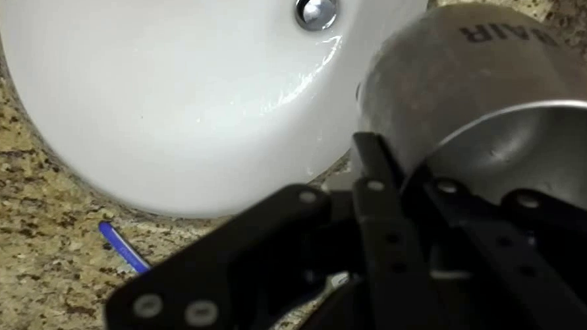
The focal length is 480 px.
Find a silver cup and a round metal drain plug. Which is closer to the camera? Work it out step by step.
Silver cup: pixel (487, 106), depth ~ 13.3 cm
Round metal drain plug: pixel (317, 8), depth ~ 55.6 cm
Comparison: 13.3 < 55.6
Closer to the camera: silver cup
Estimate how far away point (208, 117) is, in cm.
54.3
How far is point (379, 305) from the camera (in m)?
0.076
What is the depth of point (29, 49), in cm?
36.6
